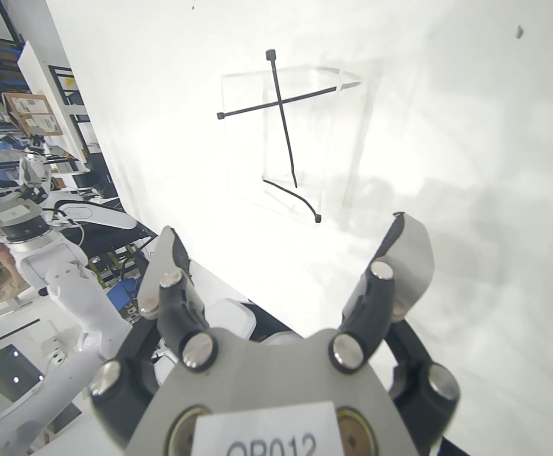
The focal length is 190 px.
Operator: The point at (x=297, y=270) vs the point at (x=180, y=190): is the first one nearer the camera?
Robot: yep
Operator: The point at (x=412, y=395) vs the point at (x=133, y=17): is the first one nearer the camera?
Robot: yep
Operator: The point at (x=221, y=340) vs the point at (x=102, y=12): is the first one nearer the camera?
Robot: yep
